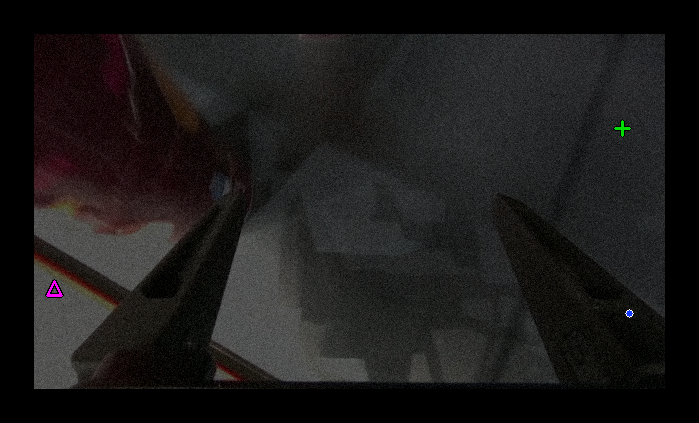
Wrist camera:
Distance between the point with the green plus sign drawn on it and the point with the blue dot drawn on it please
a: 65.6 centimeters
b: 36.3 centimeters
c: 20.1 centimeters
c: 20.1 centimeters
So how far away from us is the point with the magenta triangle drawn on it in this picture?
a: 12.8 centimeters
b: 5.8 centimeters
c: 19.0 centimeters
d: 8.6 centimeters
c: 19.0 centimeters
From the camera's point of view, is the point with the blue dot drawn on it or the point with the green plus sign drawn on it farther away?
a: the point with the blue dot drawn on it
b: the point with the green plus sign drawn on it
b: the point with the green plus sign drawn on it
